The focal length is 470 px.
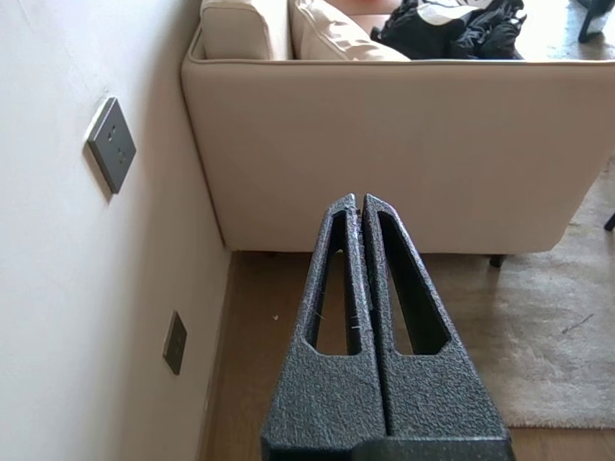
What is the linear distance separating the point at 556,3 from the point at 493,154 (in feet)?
6.63

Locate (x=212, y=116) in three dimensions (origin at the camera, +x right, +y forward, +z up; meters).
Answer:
(-0.177, 0.878, 0.210)

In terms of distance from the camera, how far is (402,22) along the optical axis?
46.45 inches

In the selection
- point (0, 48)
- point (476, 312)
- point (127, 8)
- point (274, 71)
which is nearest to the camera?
point (0, 48)

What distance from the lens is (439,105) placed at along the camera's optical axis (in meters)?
0.84

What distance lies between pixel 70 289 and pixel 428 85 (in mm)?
642

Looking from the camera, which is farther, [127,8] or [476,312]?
[476,312]

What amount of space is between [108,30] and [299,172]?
0.49m

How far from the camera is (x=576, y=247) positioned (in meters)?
1.36

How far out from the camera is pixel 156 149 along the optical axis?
72.3 cm

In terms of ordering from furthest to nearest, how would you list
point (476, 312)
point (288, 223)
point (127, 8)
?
point (476, 312) → point (288, 223) → point (127, 8)

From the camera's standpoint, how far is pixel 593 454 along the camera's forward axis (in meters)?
1.01

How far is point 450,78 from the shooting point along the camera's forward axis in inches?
31.62

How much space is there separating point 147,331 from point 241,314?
573 mm

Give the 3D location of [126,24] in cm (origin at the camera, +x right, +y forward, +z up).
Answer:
(-23.3, 60.9, 26.5)

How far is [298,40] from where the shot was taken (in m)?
1.05

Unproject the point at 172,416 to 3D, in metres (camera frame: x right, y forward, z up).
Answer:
(-0.235, 0.814, -0.323)

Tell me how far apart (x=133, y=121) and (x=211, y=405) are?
673 millimetres

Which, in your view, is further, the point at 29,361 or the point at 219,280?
the point at 219,280

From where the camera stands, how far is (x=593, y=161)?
0.94 metres

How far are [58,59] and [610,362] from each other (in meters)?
1.30

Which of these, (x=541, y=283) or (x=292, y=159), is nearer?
(x=292, y=159)

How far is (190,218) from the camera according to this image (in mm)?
900
